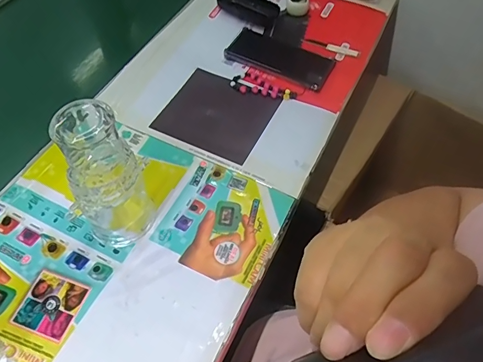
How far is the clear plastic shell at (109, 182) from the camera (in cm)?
41.2
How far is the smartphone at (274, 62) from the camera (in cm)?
64.1
